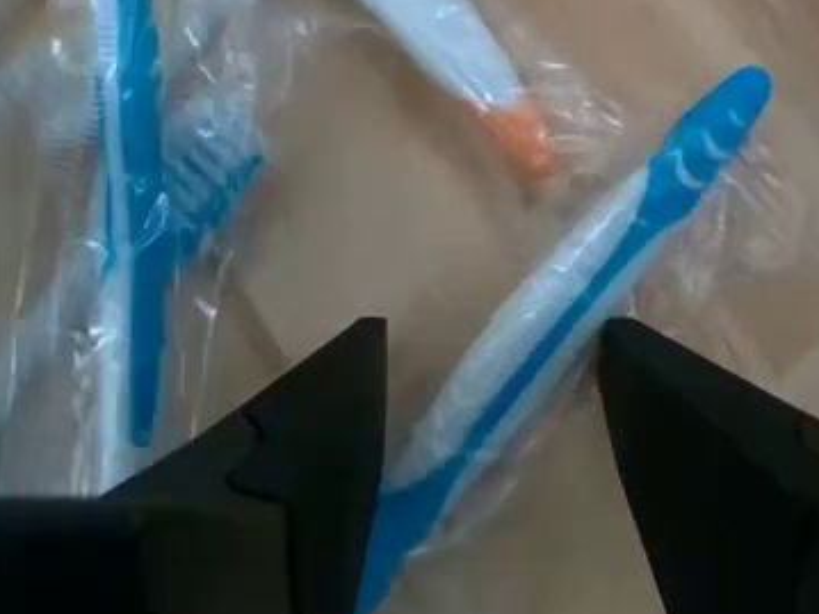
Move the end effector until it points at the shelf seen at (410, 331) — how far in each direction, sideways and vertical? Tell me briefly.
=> I'd need a view that shows the shelf, and this one doesn't.
